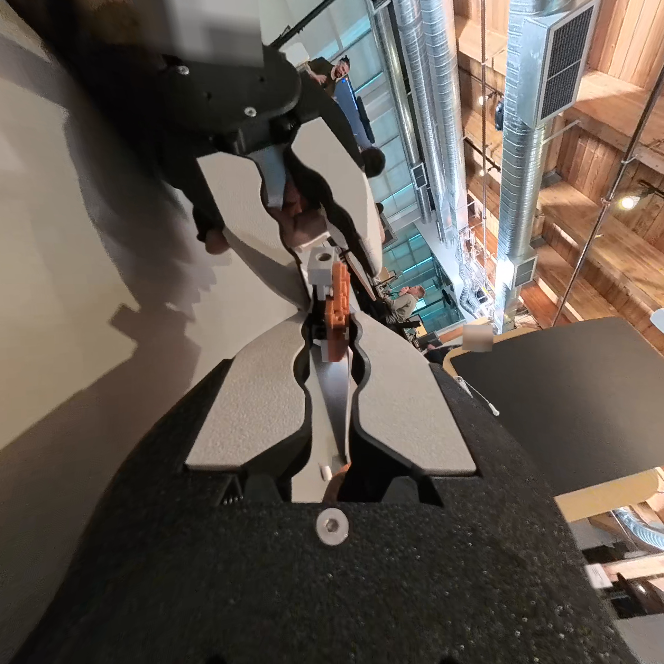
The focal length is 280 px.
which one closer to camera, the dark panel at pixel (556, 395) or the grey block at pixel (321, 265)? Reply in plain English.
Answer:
Checking the dark panel at pixel (556, 395) against the grey block at pixel (321, 265), the one with less depth is the grey block.
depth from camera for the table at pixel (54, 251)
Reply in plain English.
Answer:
The distance between the camera and the table at pixel (54, 251) comes out to 12.9 cm.
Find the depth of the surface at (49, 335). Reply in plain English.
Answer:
The distance between the lens and the surface at (49, 335) is 11.3 cm.
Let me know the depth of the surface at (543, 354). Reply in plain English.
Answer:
Seen from the camera, the surface at (543, 354) lies at a depth of 59.2 cm.
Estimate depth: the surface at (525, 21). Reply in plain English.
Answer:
The distance from the camera to the surface at (525, 21) is 199.1 cm.
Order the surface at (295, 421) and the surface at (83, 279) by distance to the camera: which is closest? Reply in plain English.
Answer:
Between the surface at (295, 421) and the surface at (83, 279), the one that comes first in depth is the surface at (295, 421).
